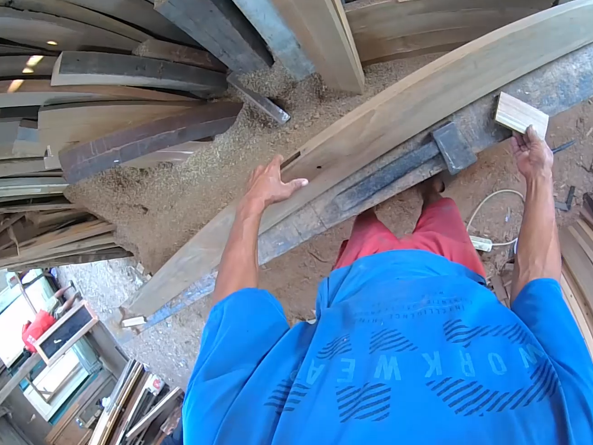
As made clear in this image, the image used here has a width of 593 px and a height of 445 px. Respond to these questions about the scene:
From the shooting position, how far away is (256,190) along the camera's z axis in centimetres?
54.5

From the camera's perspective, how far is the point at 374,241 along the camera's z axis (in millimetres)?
691

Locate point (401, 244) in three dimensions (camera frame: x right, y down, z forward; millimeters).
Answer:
(243, 50, 619)

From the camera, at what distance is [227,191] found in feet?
3.896

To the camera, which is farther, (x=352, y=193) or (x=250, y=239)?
(x=352, y=193)

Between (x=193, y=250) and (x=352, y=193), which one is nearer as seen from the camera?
(x=352, y=193)

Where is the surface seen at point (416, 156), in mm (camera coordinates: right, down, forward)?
(253, -146, 548)

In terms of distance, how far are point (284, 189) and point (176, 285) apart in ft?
1.954

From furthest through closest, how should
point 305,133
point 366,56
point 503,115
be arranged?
point 305,133 > point 366,56 > point 503,115

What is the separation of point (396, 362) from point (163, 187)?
1.255 meters

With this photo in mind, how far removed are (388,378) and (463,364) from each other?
0.249 ft

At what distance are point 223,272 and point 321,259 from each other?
41.69 inches

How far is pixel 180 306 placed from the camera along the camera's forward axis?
39.86 inches

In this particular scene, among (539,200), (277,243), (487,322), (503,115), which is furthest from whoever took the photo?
(277,243)

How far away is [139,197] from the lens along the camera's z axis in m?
1.207

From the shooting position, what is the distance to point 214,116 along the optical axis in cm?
101.7

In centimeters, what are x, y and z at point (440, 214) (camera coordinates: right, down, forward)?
(40.4, -2.8, 71.5)

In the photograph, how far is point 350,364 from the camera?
0.810 feet

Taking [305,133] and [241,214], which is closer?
[241,214]

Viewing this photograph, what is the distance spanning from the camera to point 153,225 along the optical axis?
4.389ft

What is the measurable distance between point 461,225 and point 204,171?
1.012 meters

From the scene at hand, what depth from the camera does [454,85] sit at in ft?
1.414

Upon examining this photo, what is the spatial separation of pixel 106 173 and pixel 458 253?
52.39 inches
